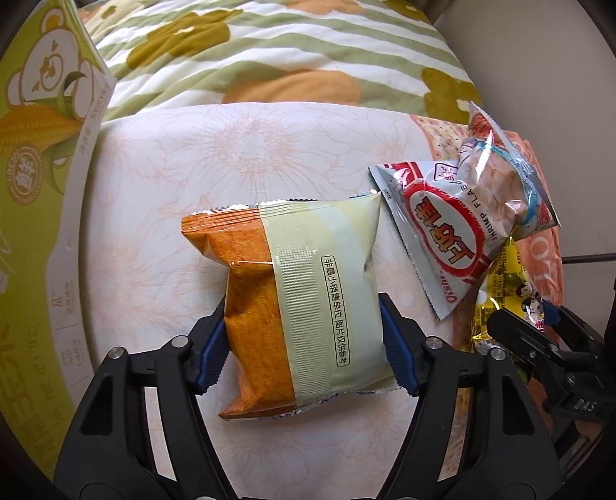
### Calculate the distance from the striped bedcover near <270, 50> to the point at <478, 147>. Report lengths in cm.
43.5 centimeters

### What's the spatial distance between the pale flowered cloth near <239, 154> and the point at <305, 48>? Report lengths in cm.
41.8 centimeters

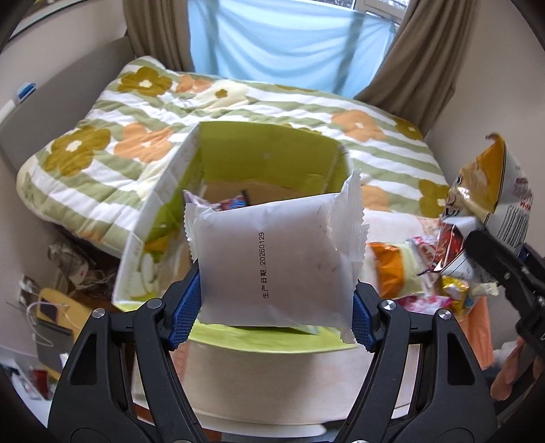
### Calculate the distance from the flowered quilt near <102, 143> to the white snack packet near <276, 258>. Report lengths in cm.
90.7 centimeters

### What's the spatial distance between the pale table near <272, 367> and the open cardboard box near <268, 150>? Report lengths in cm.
37.5 centimeters

